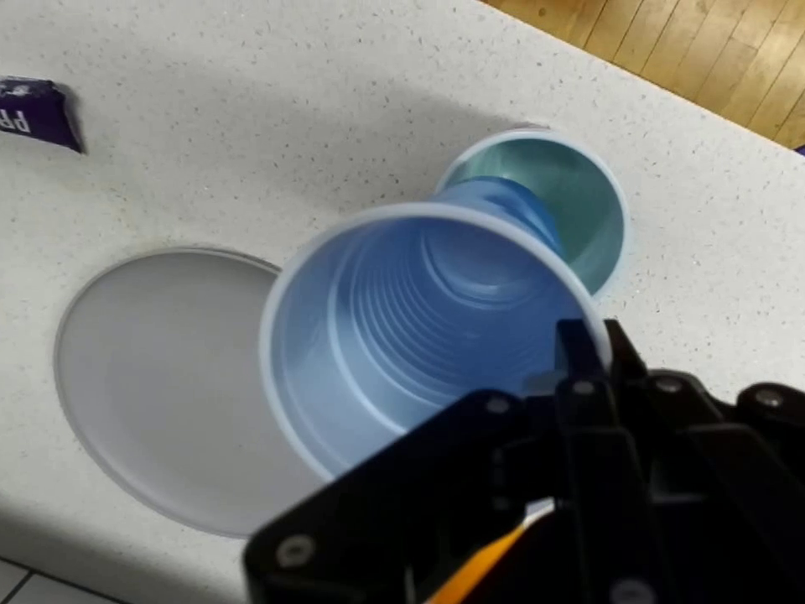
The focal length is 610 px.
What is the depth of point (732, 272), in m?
0.41
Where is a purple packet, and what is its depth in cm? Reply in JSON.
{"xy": [7, 103], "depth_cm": 38.5}
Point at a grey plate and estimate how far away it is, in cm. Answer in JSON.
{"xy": [156, 355], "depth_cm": 47.7}
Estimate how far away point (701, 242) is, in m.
0.40
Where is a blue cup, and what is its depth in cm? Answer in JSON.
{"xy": [420, 300], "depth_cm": 23.7}
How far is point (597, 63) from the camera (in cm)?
36.6
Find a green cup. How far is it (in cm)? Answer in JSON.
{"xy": [528, 156], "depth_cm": 36.5}
